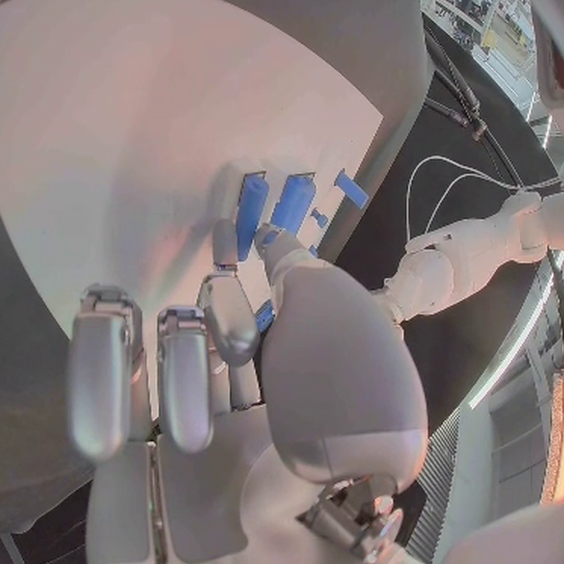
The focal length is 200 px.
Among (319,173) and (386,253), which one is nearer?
(319,173)

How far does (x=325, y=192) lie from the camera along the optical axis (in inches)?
9.74

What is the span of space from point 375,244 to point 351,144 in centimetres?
52.8

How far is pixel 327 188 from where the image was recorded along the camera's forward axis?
24.2 centimetres

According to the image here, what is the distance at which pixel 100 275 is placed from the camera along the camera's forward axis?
2.99 inches

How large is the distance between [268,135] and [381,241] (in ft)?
2.150

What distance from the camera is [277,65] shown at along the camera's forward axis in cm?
8.7

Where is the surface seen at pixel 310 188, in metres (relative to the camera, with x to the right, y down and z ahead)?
(0.021, -0.053, 0.140)

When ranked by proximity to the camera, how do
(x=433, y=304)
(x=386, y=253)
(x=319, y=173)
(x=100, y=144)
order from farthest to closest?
(x=386, y=253) → (x=433, y=304) → (x=319, y=173) → (x=100, y=144)

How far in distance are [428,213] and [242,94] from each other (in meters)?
0.700

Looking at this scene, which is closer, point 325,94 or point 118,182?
point 118,182

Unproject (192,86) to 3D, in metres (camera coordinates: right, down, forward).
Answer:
(-0.035, -0.065, 0.064)

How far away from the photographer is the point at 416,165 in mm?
547

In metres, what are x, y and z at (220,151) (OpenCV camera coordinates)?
(-0.032, -0.055, 0.096)

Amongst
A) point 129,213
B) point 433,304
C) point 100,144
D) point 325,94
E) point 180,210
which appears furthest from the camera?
point 433,304

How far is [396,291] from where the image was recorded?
33.1 cm

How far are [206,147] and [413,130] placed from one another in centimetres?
71.6

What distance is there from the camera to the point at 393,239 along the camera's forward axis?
0.640 meters

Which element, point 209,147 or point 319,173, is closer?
point 209,147

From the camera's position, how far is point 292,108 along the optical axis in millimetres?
116

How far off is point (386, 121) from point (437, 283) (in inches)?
9.13

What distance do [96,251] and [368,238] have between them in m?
0.752

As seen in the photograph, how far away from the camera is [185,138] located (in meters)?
0.076
